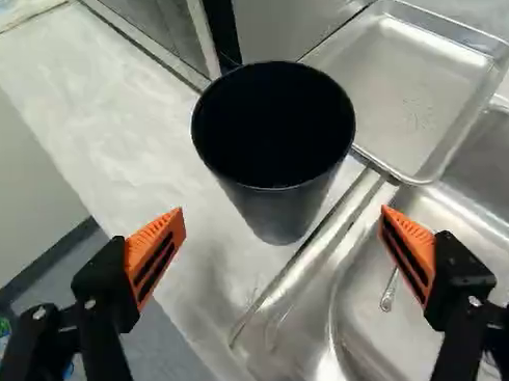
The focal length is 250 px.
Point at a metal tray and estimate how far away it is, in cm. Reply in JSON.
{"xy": [419, 73], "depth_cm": 38.1}
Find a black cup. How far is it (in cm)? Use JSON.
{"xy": [273, 125], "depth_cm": 19.2}
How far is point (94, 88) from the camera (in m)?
0.373
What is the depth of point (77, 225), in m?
1.107
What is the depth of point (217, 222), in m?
0.272
